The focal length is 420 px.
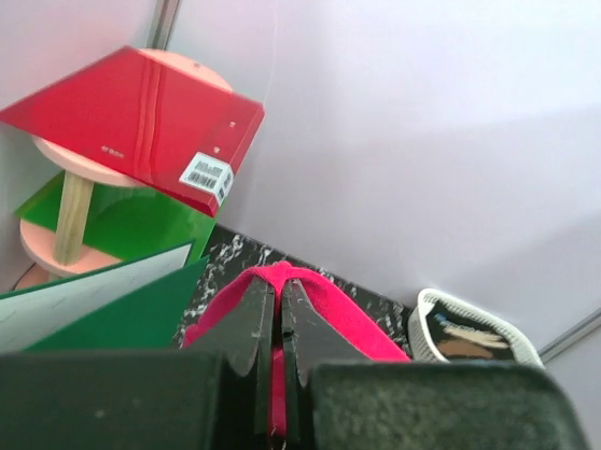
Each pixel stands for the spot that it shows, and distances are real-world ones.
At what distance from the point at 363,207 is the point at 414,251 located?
0.583ft

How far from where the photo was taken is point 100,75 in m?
0.560

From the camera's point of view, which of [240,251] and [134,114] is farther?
[240,251]

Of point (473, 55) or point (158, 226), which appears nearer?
point (158, 226)

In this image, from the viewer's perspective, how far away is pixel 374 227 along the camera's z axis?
98.0cm

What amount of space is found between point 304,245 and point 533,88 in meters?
0.571

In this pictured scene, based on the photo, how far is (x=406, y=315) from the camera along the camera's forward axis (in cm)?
108.4

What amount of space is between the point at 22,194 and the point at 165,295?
0.259 m

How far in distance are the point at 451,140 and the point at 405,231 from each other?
23.7 cm

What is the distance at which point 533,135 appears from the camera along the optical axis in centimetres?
82.1

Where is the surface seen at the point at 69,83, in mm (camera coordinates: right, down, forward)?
(-289, -177, 513)

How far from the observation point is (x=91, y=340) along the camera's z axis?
382 millimetres

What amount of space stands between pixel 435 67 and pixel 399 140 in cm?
15.1

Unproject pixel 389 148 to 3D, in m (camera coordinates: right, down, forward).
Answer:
(0.179, -0.156, 0.859)

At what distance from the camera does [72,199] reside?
1.472 ft

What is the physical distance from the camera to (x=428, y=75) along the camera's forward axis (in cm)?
77.0

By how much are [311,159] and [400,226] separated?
0.860ft

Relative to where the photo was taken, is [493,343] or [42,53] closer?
[42,53]

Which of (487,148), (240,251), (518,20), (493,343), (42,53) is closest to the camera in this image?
(42,53)

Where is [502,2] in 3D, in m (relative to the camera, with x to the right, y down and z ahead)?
(0.329, -0.363, 0.695)

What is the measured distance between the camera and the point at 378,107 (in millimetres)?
811

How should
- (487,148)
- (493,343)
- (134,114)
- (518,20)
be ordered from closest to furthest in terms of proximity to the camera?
1. (134,114)
2. (518,20)
3. (487,148)
4. (493,343)

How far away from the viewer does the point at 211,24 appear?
0.745 meters
